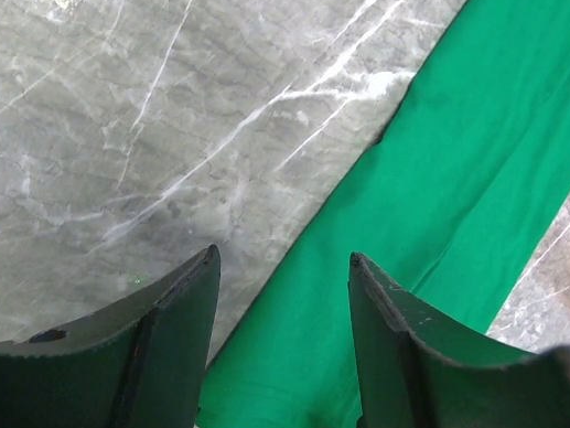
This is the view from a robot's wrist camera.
Along the viewing direction, how far away is the point at (x=294, y=107)? Use a full sentence.
=> Relative to the camera, the point at (x=294, y=107) sits at a depth of 21.8 cm.
Along the viewing direction, how far away is the point at (x=11, y=55)? Use a full sentence.
=> Relative to the camera, the point at (x=11, y=55) sits at a depth of 15.4 cm.
Along the viewing direction, how far away is the point at (x=279, y=330)? Use a full sentence.
=> Relative to the camera, the point at (x=279, y=330) sits at a depth of 25.1 cm.
Along the viewing direction, how far away is the point at (x=78, y=98)? Use a full sentence.
=> Relative to the camera, the point at (x=78, y=98) sits at a depth of 16.8 cm.
Along the viewing direction, how far away is the point at (x=438, y=255)? Use a full sentence.
=> Relative to the camera, the point at (x=438, y=255) sits at a depth of 30.7 cm.
Along the viewing direction, how far away is the point at (x=141, y=145)? Use a full sentence.
=> Relative to the camera, the point at (x=141, y=145) sits at a depth of 18.5 cm.
I'm wondering how far the point at (x=438, y=255) is from the point at (x=208, y=146). Use a full sentence.
=> The distance of the point at (x=208, y=146) from the point at (x=438, y=255) is about 19.0 cm.
How far away from the viewer does the point at (x=208, y=146) sit? Use a full sentence.
=> In this image, the depth of the point at (x=208, y=146) is roughly 20.1 cm.
